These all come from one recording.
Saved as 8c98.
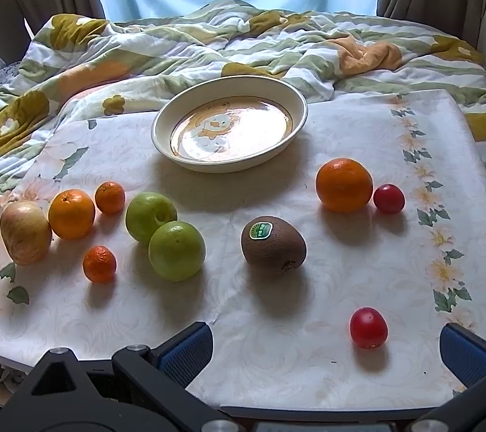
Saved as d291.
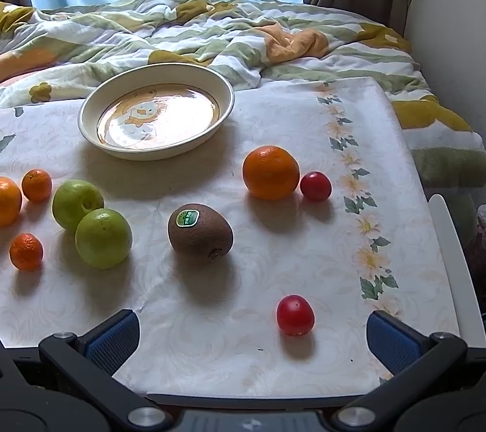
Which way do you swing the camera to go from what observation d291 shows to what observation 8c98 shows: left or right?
Left
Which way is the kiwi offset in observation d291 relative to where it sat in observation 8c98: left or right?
Left
